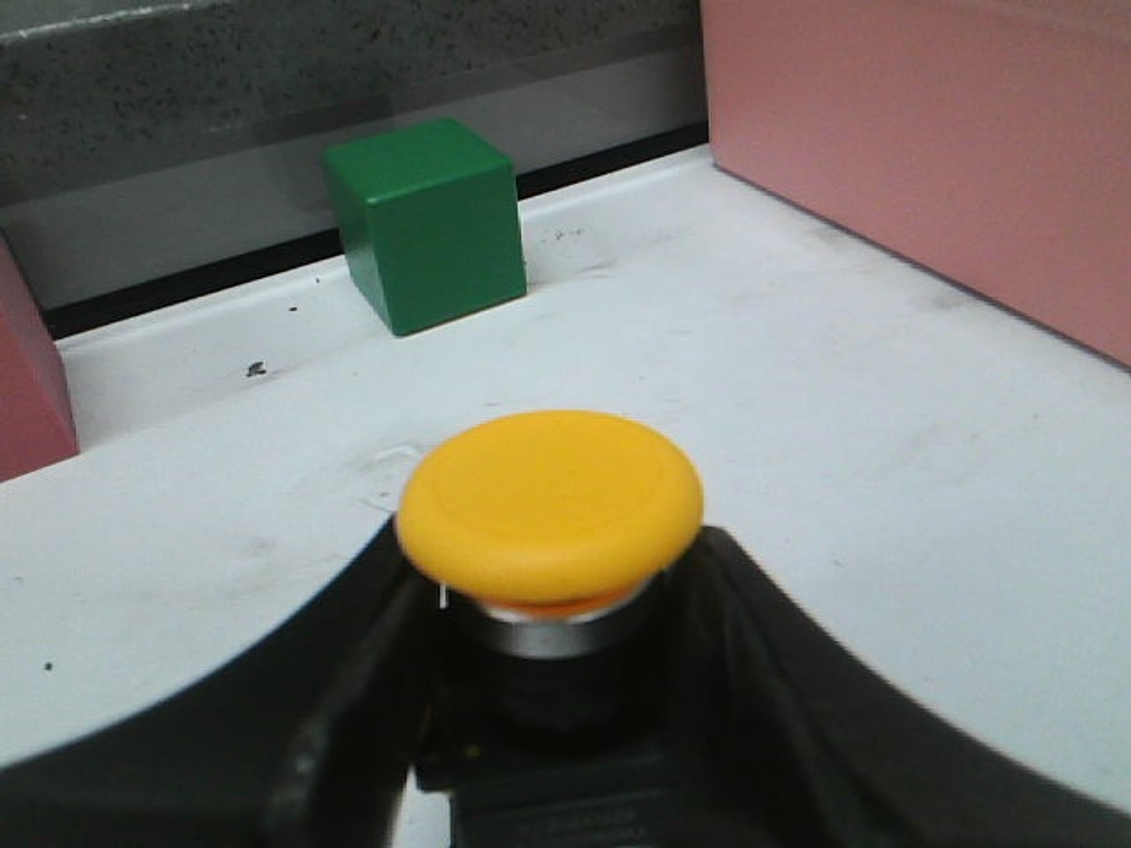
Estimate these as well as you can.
Based on real dimensions, which is larger, the green cube at (x=421, y=195) or the button?
green cube
Which side of the image would the green cube at (x=421, y=195) move toward on its way to the pink cube at (x=956, y=131), the left or the right?
right
The button: which way does the pink cube at (x=956, y=131) have to move to get there, right or left?
left
quick one: in the image, would the pink cube at (x=956, y=131) go down or up to get to the button?
down
Which vertical direction in the frame gets the green cube at (x=421, y=195) over to the button?
down
If someone dragged the green cube at (x=421, y=195) to the button, would that drag bring the object closer to the camera or farther from it?
closer
